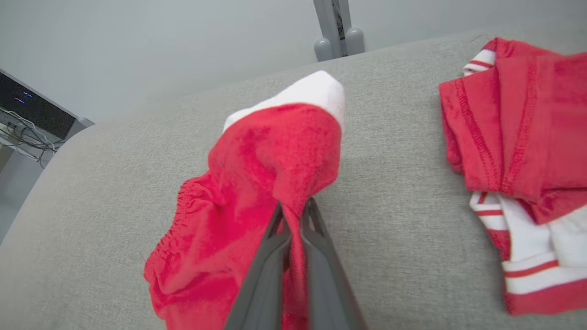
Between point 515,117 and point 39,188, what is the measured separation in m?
0.718

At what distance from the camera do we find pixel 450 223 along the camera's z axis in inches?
5.87

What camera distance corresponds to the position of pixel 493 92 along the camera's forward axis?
0.155 m

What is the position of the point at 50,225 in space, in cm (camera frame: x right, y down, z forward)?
(-37.7, 6.6, 33.6)

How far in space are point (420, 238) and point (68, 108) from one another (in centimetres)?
121.4

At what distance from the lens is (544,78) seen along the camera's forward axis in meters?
0.141

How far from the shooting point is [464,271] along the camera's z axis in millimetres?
136

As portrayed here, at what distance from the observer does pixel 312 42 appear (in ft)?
1.720

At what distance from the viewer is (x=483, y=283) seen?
0.428 feet

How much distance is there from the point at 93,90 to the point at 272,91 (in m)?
0.809

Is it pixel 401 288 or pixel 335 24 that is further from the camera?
pixel 335 24

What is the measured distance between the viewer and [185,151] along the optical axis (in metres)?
0.287

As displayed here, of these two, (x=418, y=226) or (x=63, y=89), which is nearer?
(x=418, y=226)

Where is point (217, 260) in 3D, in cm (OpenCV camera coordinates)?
(-4.4, 4.5, 13.3)

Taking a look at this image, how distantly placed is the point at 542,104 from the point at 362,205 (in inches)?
5.08

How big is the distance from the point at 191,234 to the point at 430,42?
0.309m

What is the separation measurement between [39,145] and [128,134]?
55.07 inches

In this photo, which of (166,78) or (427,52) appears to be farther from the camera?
(166,78)

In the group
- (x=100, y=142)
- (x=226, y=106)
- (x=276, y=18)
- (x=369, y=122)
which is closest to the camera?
(x=369, y=122)

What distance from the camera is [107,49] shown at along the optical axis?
0.595 m

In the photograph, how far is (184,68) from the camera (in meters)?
0.629

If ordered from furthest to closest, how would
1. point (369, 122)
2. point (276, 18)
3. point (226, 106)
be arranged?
point (276, 18) > point (226, 106) > point (369, 122)

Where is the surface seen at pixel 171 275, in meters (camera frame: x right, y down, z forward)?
(-0.083, 0.063, 0.153)
